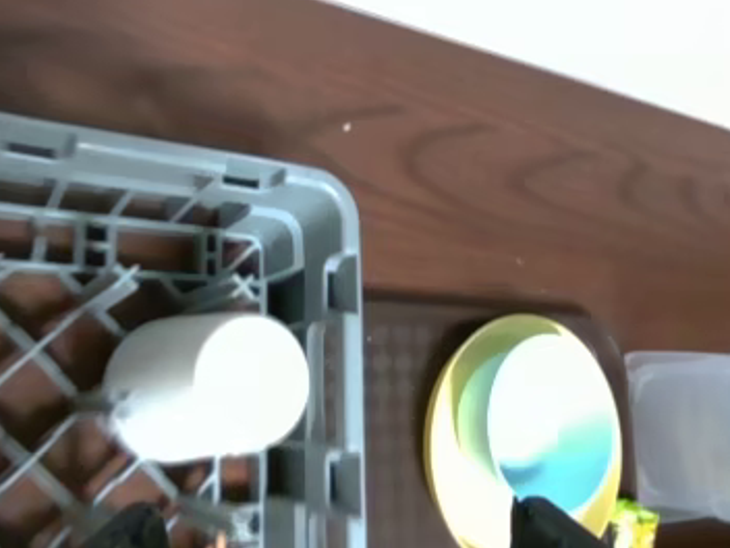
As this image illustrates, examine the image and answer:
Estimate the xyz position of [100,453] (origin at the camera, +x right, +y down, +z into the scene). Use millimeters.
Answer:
(-136, 92, 335)

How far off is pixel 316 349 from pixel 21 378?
147mm

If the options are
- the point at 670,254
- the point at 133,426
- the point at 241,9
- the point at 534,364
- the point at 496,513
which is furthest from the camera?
the point at 670,254

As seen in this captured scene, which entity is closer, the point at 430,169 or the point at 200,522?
the point at 200,522

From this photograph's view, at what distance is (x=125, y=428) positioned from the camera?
0.315 meters

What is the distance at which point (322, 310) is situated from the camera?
34.3 cm

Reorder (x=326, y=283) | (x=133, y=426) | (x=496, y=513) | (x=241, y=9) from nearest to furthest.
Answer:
(x=133, y=426) < (x=326, y=283) < (x=241, y=9) < (x=496, y=513)

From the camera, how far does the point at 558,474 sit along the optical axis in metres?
0.493

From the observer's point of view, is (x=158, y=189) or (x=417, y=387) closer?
(x=158, y=189)

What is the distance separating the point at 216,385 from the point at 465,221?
27.7cm

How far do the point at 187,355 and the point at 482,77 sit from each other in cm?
35.8

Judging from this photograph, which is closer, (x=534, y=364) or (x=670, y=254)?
(x=534, y=364)

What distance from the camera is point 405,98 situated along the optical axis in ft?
1.614

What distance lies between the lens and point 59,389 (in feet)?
1.081

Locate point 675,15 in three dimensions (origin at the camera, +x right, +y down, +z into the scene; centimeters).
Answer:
(22.7, -18.9, 51.1)

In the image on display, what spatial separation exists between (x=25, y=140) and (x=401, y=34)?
310mm

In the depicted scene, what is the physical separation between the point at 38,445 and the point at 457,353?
26.2 cm

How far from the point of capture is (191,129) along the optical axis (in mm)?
398

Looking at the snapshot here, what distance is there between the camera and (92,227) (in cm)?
34.7

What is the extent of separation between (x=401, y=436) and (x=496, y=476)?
0.216 feet

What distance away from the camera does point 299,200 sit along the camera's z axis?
338 millimetres

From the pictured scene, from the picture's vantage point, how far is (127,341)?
33.2 centimetres

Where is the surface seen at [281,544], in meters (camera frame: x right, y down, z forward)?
(-0.045, 0.144, 0.352)
